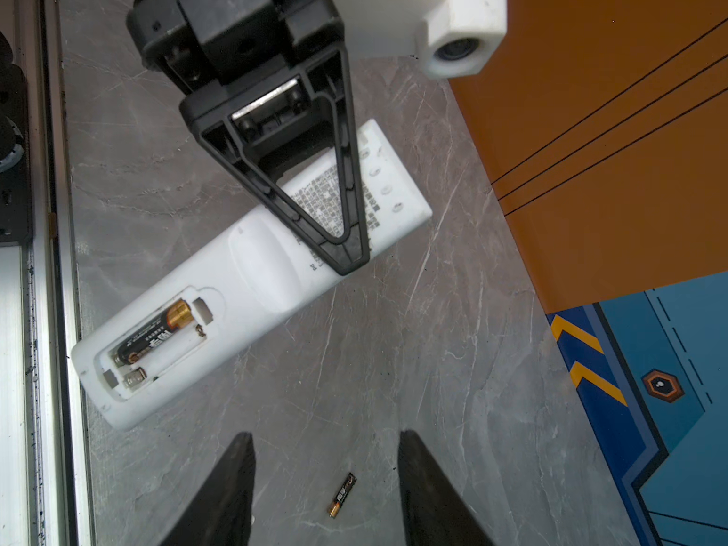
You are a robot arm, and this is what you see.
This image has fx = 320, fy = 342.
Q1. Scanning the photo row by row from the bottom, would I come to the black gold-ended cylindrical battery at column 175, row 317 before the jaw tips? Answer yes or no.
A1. no

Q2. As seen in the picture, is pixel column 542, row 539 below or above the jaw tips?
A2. below

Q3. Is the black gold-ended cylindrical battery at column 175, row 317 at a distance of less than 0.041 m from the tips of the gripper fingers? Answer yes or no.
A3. no

